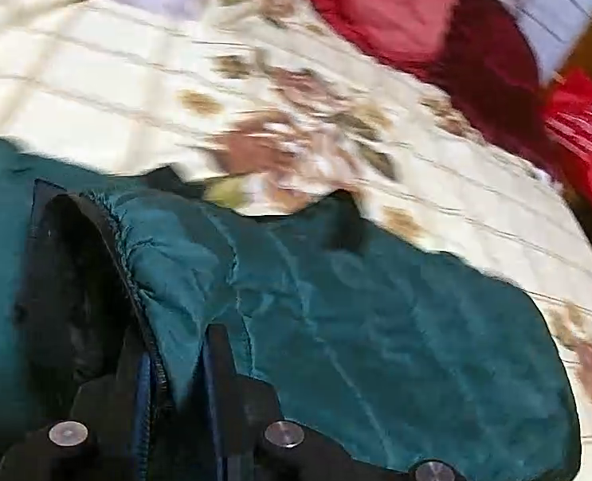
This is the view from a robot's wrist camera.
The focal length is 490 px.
In this image, the depth of the surface at (7, 401) is roughly 13.8 centimetres.
Of the surface at (248, 432) and the surface at (206, 139), the lower depth value goes to the surface at (248, 432).
The photo places the surface at (304, 11) at a depth of 89.4 centimetres.
From the surface at (206, 139) to the surface at (249, 192) it is 6.8 centimetres.
The estimated distance from the surface at (7, 401) to the surface at (452, 75) is 105.2 centimetres.
Looking through the camera, the surface at (452, 75) is about 99.7 centimetres away.
The surface at (537, 183) lies at roughly 88.6 centimetres from the camera.
